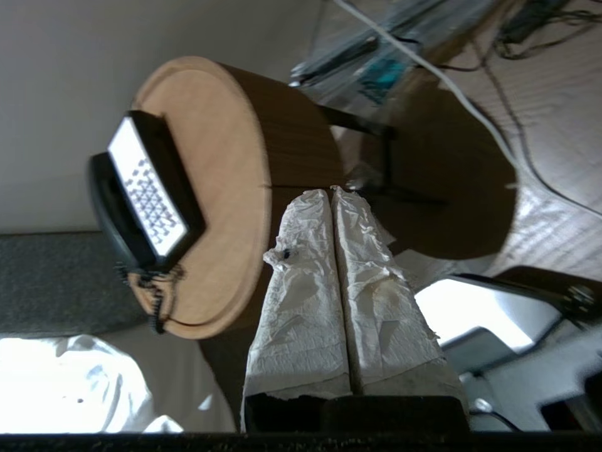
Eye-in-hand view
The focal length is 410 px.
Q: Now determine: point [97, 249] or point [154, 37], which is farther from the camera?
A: point [97, 249]
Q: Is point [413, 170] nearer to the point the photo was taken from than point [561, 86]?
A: no
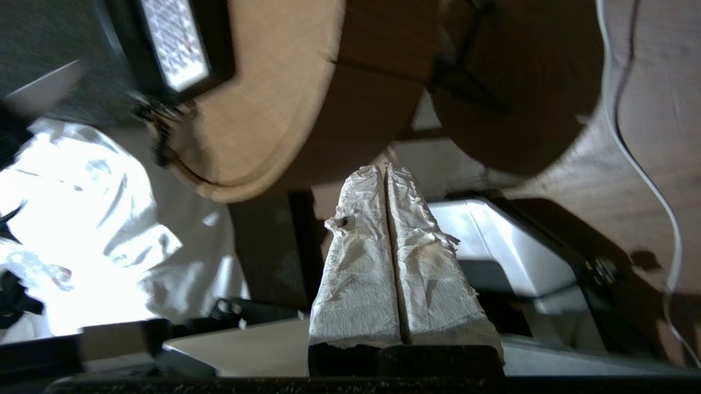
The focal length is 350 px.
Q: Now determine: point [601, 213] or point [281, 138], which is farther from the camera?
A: point [601, 213]
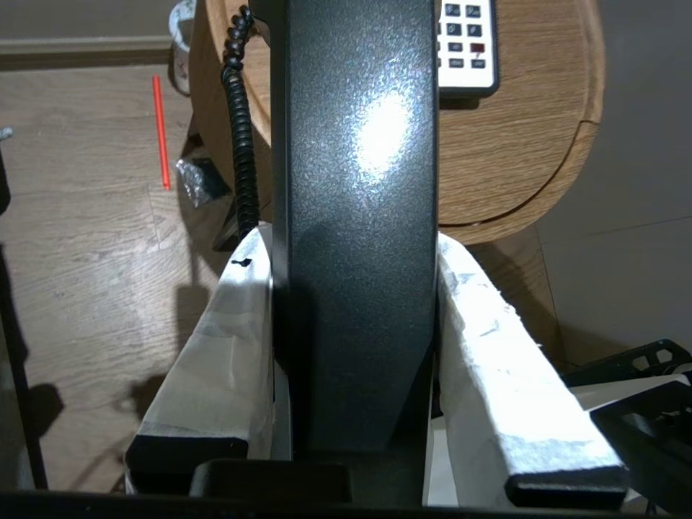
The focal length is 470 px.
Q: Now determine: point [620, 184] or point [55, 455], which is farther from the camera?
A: point [620, 184]
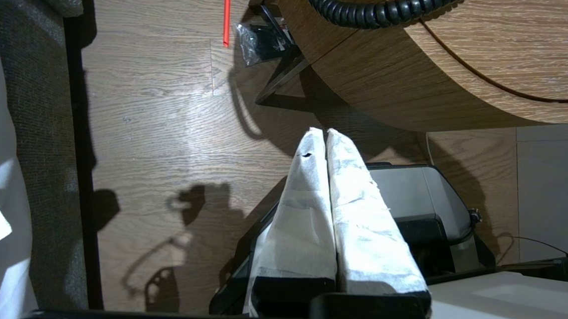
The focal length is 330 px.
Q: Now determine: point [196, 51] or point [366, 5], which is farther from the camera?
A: point [196, 51]
